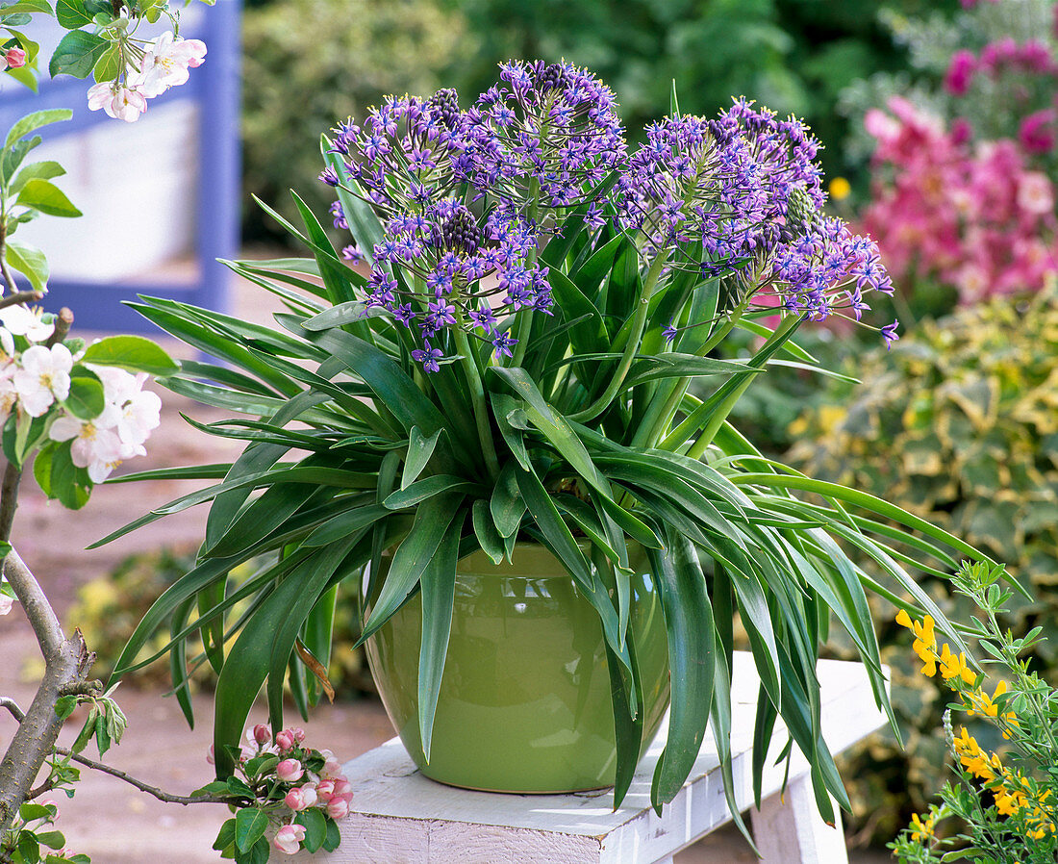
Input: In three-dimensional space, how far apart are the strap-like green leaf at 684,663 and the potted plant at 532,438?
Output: approximately 0.20 metres
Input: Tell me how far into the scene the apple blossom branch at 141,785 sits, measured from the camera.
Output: approximately 1.20 metres
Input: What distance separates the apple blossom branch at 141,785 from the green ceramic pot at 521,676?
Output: approximately 0.28 metres
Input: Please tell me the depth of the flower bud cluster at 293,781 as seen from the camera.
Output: approximately 1.23 metres
